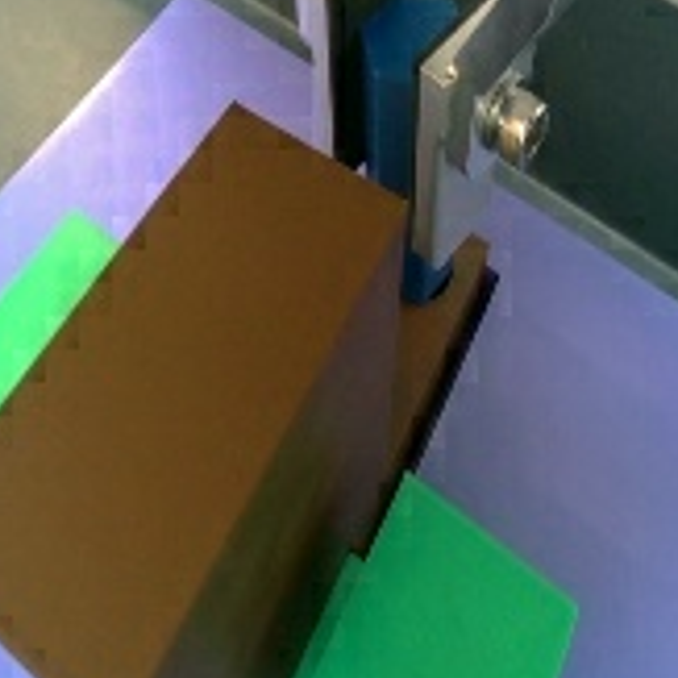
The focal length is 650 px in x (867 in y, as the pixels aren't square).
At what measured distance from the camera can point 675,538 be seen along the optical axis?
157mm

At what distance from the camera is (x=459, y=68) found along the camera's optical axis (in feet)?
0.36

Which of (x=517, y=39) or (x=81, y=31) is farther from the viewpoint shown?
(x=81, y=31)

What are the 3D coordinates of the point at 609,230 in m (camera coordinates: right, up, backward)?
(0.112, 0.034, -0.263)

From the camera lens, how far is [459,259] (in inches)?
6.87

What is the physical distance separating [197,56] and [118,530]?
16.8 cm

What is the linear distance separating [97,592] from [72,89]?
0.25 meters

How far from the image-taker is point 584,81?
24.4 cm

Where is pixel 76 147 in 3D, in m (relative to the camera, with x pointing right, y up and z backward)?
(-0.078, 0.043, -0.196)

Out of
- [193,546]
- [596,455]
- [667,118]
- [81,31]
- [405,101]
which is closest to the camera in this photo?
[193,546]

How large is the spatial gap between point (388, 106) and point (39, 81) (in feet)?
0.68

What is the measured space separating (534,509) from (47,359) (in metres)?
0.12

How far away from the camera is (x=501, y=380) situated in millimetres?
172

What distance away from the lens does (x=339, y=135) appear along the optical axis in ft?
0.48

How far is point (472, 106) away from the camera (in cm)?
10.9

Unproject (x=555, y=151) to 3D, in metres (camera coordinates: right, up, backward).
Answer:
(0.090, 0.058, -0.263)

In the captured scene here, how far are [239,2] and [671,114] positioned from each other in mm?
192

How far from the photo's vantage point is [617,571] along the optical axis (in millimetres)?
154

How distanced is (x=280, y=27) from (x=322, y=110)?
16.8 centimetres

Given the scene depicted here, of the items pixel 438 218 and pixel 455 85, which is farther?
pixel 438 218

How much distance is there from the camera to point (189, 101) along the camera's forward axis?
0.673ft

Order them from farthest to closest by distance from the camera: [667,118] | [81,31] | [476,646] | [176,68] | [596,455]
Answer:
[81,31] > [667,118] > [176,68] > [596,455] > [476,646]

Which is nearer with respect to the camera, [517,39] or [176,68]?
[517,39]
